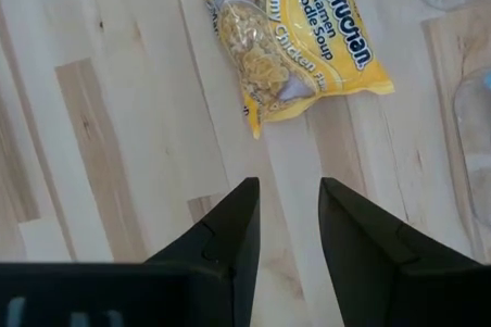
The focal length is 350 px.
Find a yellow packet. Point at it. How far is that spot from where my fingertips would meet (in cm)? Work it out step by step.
Where the fingertips would meet: pixel (290, 194), depth ≈ 10.9 cm
Yellow packet: pixel (288, 24), depth ≈ 27.7 cm
Ahead = object depth - fingertip depth = 27.7 - 10.9 = 16.8 cm
Right of the fingertips ≈ 1.5 cm
Down from the fingertips ≈ -10.5 cm
Distance = sqrt(ahead^2 + right^2 + down^2) = sqrt(16.8^2 + 1.5^2 + (-10.5)^2) = 19.9 cm
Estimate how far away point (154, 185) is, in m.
0.34
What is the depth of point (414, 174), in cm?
32.0
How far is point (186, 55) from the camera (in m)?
0.32
